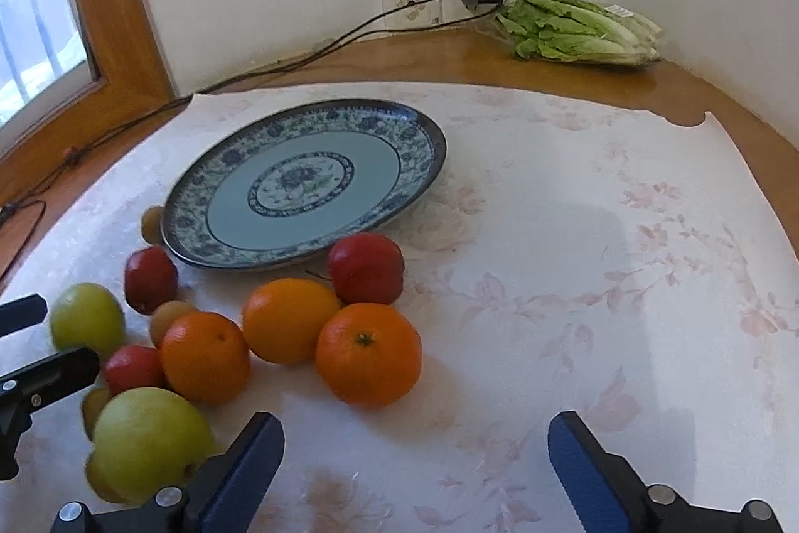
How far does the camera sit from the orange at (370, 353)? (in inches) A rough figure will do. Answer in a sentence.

From the viewpoint of this photo, the orange at (370, 353) is 5 inches away.

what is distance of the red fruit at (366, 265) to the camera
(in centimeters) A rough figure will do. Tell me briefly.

The depth of the red fruit at (366, 265) is 14 centimeters.

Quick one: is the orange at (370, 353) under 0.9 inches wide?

no

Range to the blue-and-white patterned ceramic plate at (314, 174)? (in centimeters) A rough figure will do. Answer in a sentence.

The blue-and-white patterned ceramic plate at (314, 174) appears at a camera distance of 22 centimeters.

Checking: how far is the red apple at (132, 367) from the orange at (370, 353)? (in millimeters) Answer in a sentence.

The orange at (370, 353) lies at a distance from the red apple at (132, 367) of about 96 millimeters.

